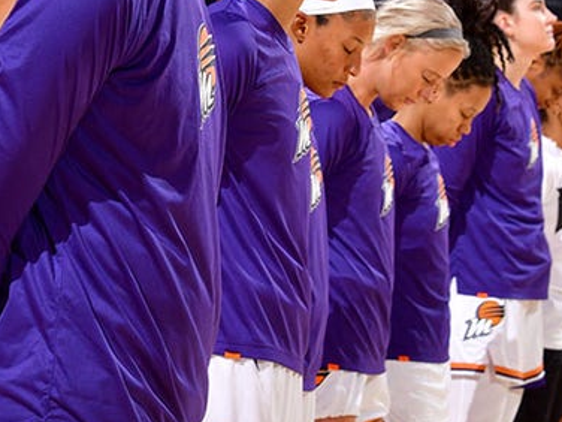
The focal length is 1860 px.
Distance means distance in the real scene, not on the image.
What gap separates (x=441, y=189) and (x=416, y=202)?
0.11 m

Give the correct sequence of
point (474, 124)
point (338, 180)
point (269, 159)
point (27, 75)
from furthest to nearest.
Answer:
point (474, 124) → point (338, 180) → point (269, 159) → point (27, 75)

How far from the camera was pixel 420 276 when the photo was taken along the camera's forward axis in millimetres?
4862

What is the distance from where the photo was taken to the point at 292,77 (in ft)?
11.0

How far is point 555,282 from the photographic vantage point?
627cm

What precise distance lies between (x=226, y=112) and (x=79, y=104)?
907 mm

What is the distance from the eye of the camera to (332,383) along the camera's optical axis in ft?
13.7

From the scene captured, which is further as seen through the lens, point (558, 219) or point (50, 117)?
point (558, 219)

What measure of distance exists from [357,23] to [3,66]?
76.2 inches

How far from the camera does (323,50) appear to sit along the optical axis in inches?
165

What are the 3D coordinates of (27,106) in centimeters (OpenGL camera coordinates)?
(-32, 13, -232)

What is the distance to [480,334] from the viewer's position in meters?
5.60

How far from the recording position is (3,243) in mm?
2354

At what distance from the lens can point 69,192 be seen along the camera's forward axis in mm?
2405

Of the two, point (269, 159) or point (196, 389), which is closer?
point (196, 389)

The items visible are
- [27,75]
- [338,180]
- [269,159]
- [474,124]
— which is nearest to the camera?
[27,75]

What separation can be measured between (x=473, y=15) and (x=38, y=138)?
3.33 metres

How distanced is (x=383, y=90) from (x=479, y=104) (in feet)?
1.64

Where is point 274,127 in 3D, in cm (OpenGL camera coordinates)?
(-1, 14, -326)

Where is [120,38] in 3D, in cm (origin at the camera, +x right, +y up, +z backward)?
(-21, 22, -239)

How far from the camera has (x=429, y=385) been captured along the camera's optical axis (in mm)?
4936

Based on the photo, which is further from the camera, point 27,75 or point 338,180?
point 338,180

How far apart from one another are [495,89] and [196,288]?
3272 mm
